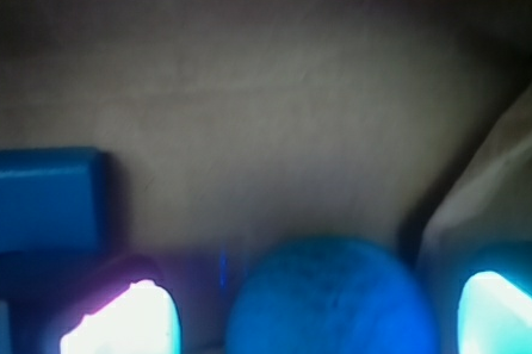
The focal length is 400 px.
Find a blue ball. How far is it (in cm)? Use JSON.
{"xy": [332, 337], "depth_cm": 6.3}
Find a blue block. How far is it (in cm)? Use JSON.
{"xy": [17, 200], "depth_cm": 6.8}
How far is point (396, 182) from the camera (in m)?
0.098
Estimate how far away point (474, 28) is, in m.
0.102
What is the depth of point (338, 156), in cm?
9.5
